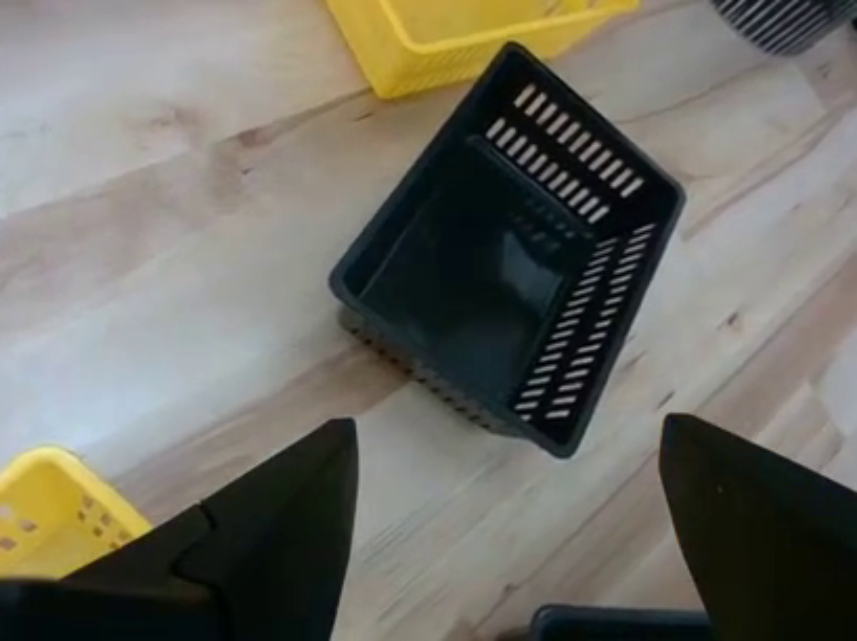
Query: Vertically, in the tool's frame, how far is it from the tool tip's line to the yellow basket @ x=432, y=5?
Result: up: 0.095 metres
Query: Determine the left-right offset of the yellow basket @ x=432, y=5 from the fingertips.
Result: left: 0.019 metres
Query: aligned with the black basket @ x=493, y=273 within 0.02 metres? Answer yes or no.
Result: no
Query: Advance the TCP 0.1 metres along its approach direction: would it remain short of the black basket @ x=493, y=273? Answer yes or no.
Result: yes
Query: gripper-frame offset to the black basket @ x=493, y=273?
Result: right: 0.012 metres, down: 0.032 metres, forward: 0.225 metres
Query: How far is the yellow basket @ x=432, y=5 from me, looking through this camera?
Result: approximately 0.364 metres
